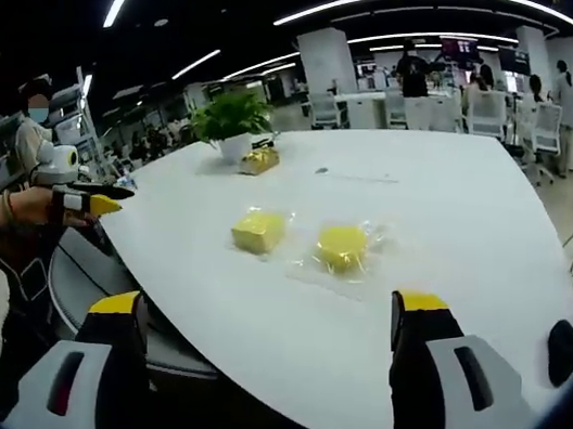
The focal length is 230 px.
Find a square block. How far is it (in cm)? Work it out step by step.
Position in the image: (258, 231)
Edge pixels: (231, 228), (283, 236)
Apparent span = sqrt((283 - 231)^2 + (236 - 228)^2) = 53 px
Physical span: about 10.3 cm
Distance = focal length * physical span / apparent span = 230 * 10.3 / 53 = 44.7 cm
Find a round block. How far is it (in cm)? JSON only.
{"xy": [343, 247], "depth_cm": 33.4}
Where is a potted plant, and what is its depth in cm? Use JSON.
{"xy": [233, 118], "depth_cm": 91.8}
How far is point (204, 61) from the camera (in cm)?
484.9
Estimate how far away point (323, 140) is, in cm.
106.4
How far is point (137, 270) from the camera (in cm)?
45.1
